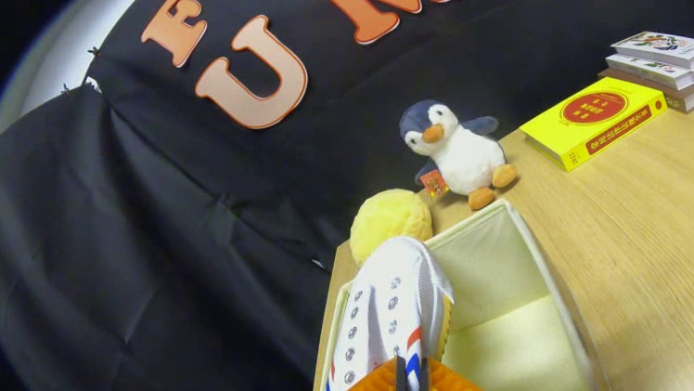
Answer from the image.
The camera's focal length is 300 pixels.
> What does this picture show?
It shows a wooden table with a penguin plush, a fluffy yellow object, some books and a cream-coloured open bin holding a white item, in front of a black cloth backdrop.
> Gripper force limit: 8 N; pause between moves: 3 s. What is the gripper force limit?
8 N
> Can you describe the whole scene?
A pale wooden table stands in front of a black cloth with large orange letters on it. On the table are a plush penguin, a fluffy yellow object, a yellow book and a stack of other books. In the foreground, a white item with rows of metal eyelets and a red and blue striped edge is at an open cream bin, near the orange gripper.
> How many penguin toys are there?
One
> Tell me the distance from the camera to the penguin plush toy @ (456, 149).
around 476mm
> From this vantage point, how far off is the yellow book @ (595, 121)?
around 375mm
